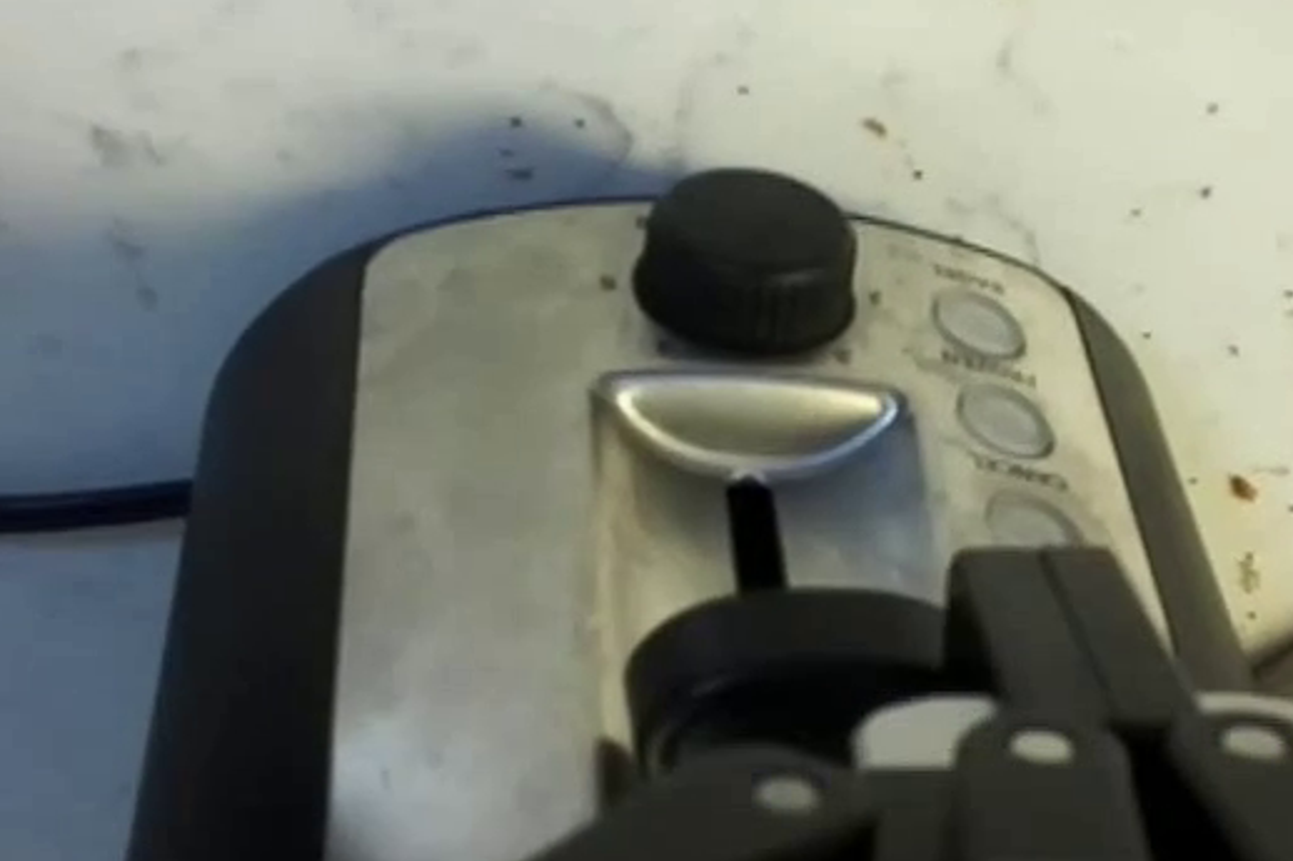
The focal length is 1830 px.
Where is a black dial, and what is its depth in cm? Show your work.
Pixel: (750, 238)
Opposite edges: (641, 258), (853, 267)
Size in pixels = sqrt((853 - 641)^2 + (267 - 258)^2) = 212 px
True size ≈ 2.6 cm
Distance from the camera = focal length * true size / size in pixels = 1830 * 2.6 / 212 = 22.4 cm
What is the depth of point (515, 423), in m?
0.21
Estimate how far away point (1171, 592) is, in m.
0.21
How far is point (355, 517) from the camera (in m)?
0.20
